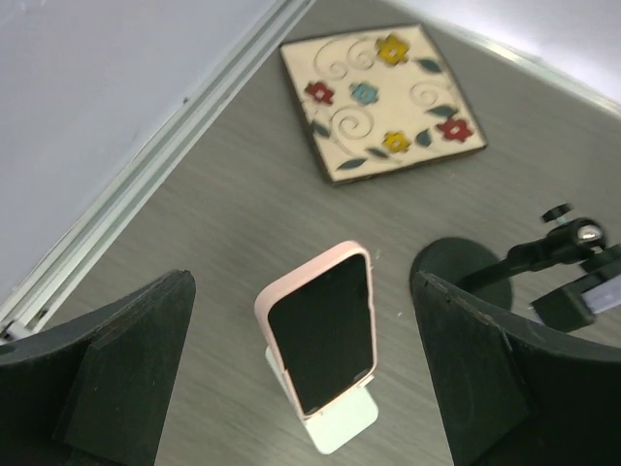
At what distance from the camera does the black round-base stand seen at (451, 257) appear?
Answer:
~40.4 cm
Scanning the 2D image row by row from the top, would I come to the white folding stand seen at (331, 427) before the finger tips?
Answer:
no
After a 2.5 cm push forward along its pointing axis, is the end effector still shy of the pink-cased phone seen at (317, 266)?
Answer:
yes
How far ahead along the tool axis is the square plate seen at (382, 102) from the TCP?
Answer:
~35.0 cm
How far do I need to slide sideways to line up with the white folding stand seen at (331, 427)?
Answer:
right by 2.1 cm
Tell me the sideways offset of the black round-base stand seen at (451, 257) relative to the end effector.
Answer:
right by 15.4 cm
